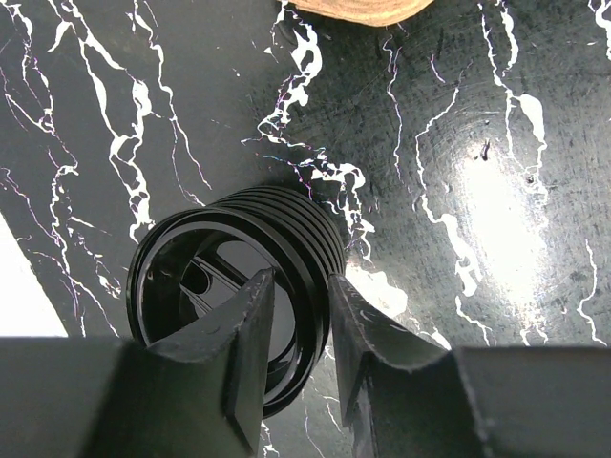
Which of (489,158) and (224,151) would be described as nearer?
(489,158)

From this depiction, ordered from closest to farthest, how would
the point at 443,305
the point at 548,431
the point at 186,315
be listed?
the point at 548,431
the point at 186,315
the point at 443,305

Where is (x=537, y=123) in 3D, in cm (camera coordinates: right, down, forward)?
(12.2, -5.8, 19.5)

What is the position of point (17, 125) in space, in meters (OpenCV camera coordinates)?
(-0.195, -0.072, 0.249)

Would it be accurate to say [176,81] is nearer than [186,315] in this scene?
No

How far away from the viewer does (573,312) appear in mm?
215

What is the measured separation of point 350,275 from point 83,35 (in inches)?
8.72

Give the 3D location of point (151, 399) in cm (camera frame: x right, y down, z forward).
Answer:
(-1.7, 1.8, 4.0)

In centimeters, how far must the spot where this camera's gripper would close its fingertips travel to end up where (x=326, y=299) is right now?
1.6

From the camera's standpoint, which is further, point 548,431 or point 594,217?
point 594,217

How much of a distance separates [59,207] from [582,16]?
0.330 meters

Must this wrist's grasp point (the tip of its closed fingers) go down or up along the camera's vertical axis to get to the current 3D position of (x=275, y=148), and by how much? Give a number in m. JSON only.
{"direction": "up", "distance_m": 0.070}

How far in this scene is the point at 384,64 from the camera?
0.202 metres

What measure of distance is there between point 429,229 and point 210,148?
141 millimetres

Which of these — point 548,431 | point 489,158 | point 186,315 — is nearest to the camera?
point 548,431

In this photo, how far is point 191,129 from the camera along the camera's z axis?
229 millimetres

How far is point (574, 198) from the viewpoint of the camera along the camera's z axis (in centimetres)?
20.1

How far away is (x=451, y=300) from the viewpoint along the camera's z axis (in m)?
0.226

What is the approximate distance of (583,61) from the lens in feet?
0.608

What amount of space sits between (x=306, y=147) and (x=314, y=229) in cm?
6.2

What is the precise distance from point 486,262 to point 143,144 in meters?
0.223

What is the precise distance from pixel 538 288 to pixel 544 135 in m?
0.087

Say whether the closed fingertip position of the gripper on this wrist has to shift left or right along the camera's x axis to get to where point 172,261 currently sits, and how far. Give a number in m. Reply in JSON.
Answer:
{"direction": "left", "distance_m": 0.058}

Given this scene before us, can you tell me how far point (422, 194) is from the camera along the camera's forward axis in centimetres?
21.4

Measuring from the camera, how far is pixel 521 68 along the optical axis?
19.1 centimetres

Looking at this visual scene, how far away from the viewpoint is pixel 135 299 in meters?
0.162

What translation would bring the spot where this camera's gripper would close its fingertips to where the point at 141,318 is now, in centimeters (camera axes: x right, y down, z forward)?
(-7.0, 1.8, 1.3)
